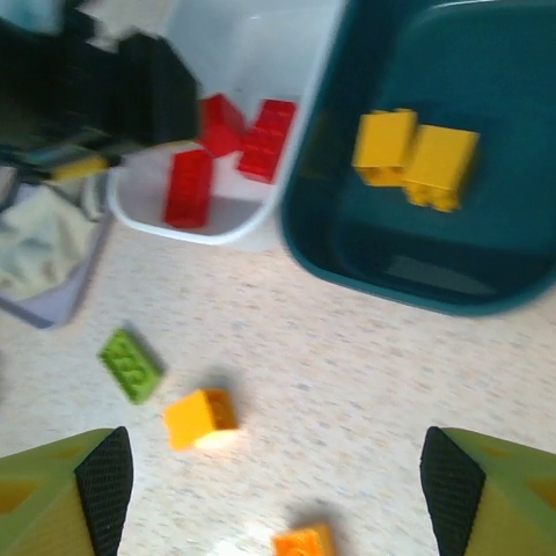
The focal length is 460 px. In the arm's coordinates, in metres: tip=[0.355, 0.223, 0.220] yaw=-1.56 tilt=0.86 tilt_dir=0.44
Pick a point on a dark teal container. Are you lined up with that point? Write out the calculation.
Dark teal container: at (546, 70)
Spot straight below the gripper: (428, 431)
Offset right in the image ≈ 0.098 m
Offset up in the image ≈ 0.220 m
Image right, in the arm's axes = (cos(yaw), sin(yaw)) = (cos(-1.56), sin(-1.56)) = (0.011, -1.000)
Image up, in the arm's axes = (-sin(yaw), cos(yaw)) = (1.000, 0.011)
Move = offset right × image right + offset up × image up = 0.098 × (0.011, -1.000) + 0.220 × (1.000, 0.011) = (0.221, -0.096) m
Goal = tip + move = (0.355, 0.223) + (0.221, -0.096) = (0.576, 0.127) m
Length of the move = √(0.221² + (-0.096)²) = 0.241 m
Lined up (within 0.02 m)? 0.241 ≥ 0.02, so no
